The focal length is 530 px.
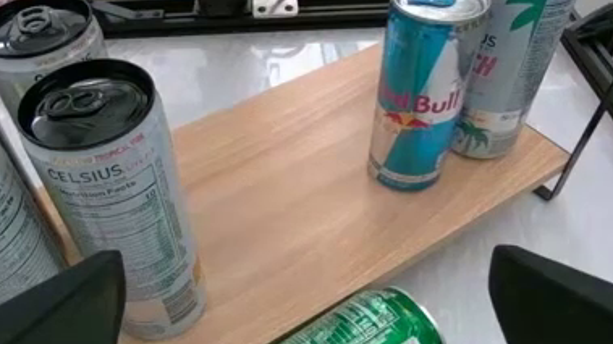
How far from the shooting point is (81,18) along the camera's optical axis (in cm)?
24.3

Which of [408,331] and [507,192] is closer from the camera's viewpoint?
[408,331]

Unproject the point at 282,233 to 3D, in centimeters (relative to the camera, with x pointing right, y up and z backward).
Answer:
(-1.7, -4.1, -34.7)

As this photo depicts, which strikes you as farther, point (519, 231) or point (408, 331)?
point (519, 231)

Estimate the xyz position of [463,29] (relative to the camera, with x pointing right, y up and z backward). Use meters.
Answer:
(0.081, 0.074, -0.285)

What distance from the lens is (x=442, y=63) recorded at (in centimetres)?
29.6

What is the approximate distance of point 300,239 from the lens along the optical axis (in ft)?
1.126

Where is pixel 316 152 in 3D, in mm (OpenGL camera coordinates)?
(6, 14, -398)

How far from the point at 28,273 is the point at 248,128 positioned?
23.1cm

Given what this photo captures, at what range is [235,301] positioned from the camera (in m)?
0.311

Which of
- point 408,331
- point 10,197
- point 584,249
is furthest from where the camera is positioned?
point 584,249

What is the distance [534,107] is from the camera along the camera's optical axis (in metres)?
0.511

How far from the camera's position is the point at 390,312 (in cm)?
28.8

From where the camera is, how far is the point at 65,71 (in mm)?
210

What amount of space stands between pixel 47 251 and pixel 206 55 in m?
0.381

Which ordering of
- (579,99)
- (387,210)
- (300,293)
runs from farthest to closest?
(579,99), (387,210), (300,293)

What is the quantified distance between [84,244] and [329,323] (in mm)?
137

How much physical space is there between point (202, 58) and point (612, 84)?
0.377 metres

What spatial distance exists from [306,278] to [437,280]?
10.9 cm

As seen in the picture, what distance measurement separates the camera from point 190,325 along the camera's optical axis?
0.967 feet

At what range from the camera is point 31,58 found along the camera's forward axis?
219mm

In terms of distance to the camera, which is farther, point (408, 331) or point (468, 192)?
point (468, 192)

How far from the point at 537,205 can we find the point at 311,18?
314mm
